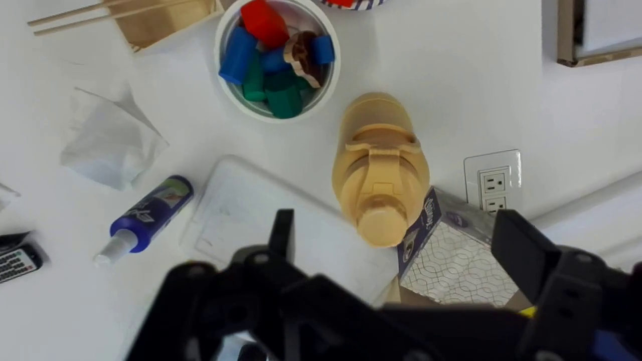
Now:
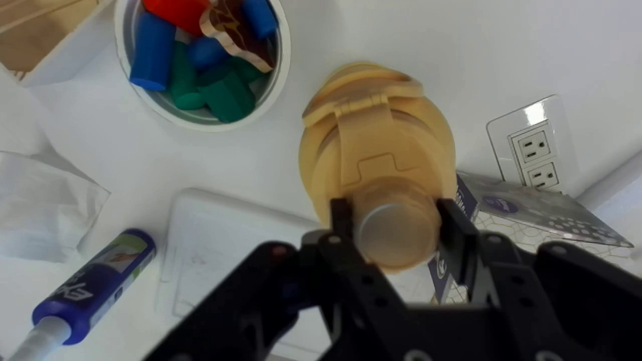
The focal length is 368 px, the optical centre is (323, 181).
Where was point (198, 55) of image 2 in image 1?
[268, 63]
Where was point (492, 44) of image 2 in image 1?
[481, 103]
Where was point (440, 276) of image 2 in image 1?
[405, 259]
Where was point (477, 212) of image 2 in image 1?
[439, 222]
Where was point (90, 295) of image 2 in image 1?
[152, 220]
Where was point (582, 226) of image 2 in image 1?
hidden
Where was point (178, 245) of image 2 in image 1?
[212, 196]
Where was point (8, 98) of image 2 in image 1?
[109, 55]
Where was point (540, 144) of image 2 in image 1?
[499, 182]
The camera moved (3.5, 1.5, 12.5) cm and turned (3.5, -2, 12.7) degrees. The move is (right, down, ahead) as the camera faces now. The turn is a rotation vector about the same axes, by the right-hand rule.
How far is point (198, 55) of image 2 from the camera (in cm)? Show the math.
Same point in image 1: (268, 63)
Lens distortion: small
With the camera's turn undone = (268, 63) rotated by (-3.5, 2, -12.7) degrees = (260, 101)
Parallax in x = 260 − 198 = 62 px
Pixels from centre = 260 − 323 = -63 px
Depth = (focal length × move right − pixels from centre × move ahead) ÷ parallax = (368 × 3.5 − (-63) × 12.5) ÷ 62 = (1288 − (-787.5)) ÷ 62 = 2075.5 ÷ 62 = 33.5 cm
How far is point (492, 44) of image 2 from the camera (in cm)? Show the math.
Same point in image 1: (481, 103)
Lens distortion: small
With the camera's turn undone = (481, 103) rotated by (-3.5, 2, -12.7) degrees = (475, 91)
Parallax in y = 91 − 44 = 47 px
Pixels from centre = 91 − 181 = -90 px
Depth = (focal length × move down − pixels from centre × move ahead) ÷ parallax = (368 × 1.5 − (-90) × 12.5) ÷ 47 = (552 − (-1125)) ÷ 47 = 1677 ÷ 47 = 35.7 cm
